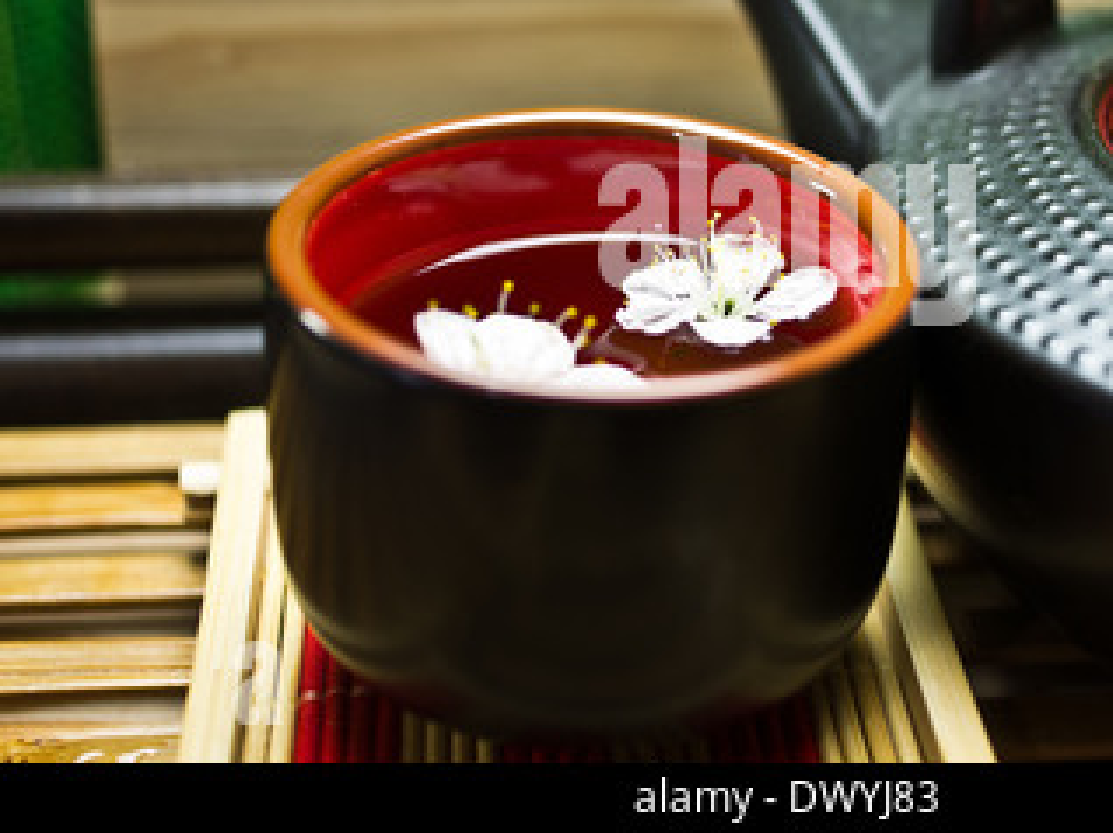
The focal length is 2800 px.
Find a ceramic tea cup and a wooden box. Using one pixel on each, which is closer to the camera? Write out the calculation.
Ceramic tea cup: at (589, 414), depth ≈ 29.6 cm
Wooden box: at (446, 8), depth ≈ 54.2 cm
Depths: 29.6 < 54.2
Closer: ceramic tea cup
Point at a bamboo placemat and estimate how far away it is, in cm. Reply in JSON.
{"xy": [355, 719], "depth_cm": 33.8}
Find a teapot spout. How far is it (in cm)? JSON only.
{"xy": [820, 12], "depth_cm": 40.4}
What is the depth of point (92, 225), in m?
0.479
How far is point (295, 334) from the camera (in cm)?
31.0
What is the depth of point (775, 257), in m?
0.344
